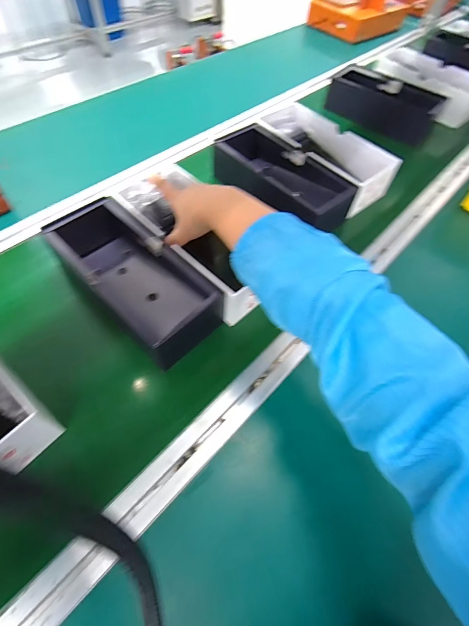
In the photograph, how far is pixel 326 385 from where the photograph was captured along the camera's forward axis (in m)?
0.25

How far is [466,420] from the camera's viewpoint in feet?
0.55

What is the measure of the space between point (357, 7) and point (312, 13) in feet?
0.48

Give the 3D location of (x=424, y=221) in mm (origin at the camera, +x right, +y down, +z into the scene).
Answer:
(346, -167, 587)

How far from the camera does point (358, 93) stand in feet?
2.47

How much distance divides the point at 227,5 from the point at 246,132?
229.8 cm

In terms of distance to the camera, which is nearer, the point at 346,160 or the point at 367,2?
the point at 346,160

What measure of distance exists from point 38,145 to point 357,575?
1.19m

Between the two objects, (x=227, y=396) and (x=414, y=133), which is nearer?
(x=227, y=396)

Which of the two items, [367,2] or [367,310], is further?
[367,2]

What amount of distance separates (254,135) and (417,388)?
1.867 feet

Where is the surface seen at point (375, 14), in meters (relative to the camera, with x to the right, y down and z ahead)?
(0.450, -0.951, 1.025)

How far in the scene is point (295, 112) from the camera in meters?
0.66

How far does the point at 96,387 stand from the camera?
0.44 metres

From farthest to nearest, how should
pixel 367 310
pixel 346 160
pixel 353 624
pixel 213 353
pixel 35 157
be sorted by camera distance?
1. pixel 35 157
2. pixel 346 160
3. pixel 213 353
4. pixel 353 624
5. pixel 367 310

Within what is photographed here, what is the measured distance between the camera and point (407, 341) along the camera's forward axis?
21.3 cm

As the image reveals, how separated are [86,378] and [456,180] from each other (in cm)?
78.2

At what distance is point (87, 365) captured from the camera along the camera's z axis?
43.8cm

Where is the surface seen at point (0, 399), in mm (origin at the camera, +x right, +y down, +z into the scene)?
(-250, 92, 344)

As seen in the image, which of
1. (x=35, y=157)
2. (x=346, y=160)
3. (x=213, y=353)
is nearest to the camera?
(x=213, y=353)

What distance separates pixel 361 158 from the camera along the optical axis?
23.73 inches

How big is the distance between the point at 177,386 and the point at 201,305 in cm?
14.5

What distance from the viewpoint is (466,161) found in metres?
0.71
